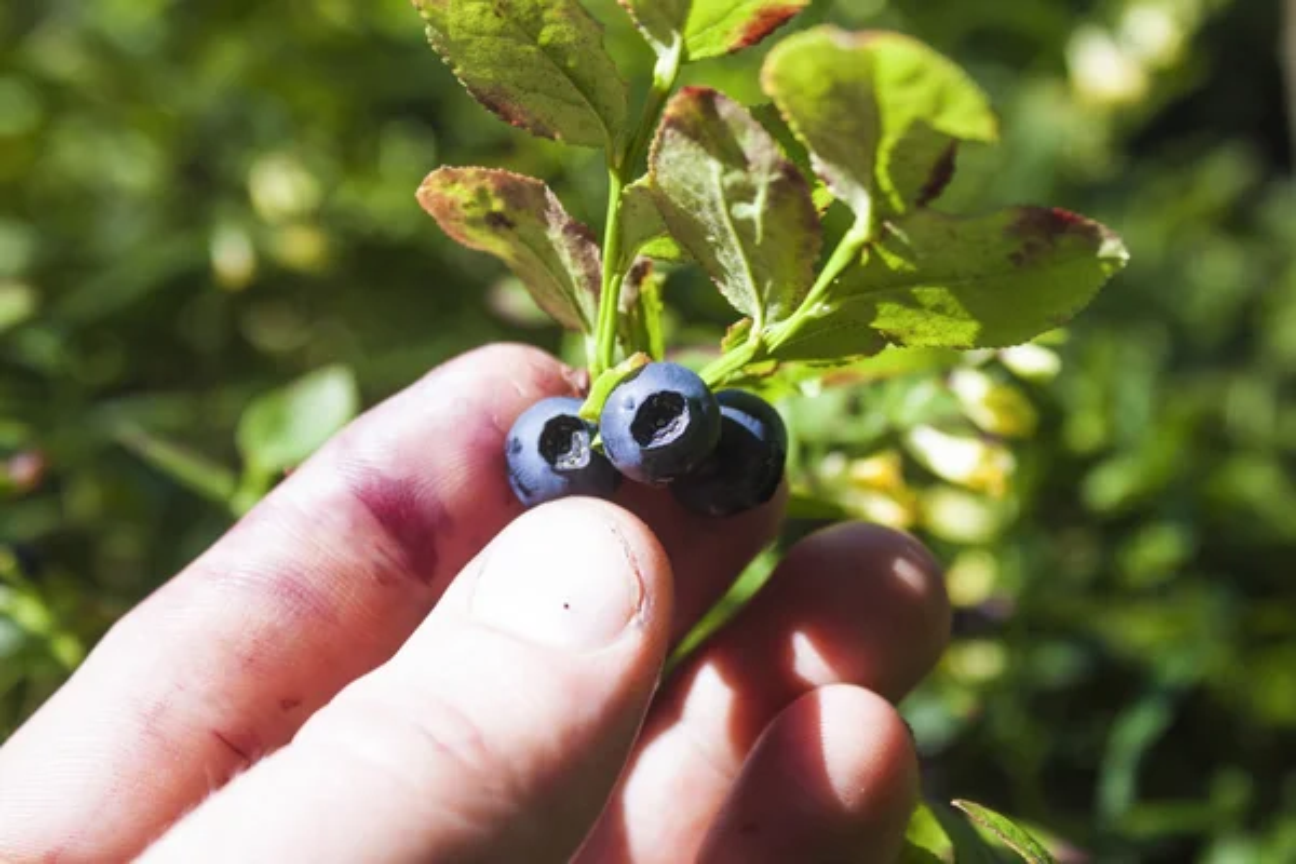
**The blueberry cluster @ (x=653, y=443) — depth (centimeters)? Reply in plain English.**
From the lens, the blueberry cluster @ (x=653, y=443) is about 14 centimeters away.

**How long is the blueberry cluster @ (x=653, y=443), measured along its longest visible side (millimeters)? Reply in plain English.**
The estimated length of the blueberry cluster @ (x=653, y=443) is 22 millimeters.

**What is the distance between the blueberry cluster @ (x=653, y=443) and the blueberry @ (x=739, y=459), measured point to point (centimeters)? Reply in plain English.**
The straight-line distance between the blueberry cluster @ (x=653, y=443) and the blueberry @ (x=739, y=459) is 1 centimeter.

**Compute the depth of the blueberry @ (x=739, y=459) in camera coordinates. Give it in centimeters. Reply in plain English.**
The distance between the lens and the blueberry @ (x=739, y=459) is 15 centimeters.

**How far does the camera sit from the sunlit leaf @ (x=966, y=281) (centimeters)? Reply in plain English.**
Looking through the camera, the sunlit leaf @ (x=966, y=281) is about 14 centimeters away.

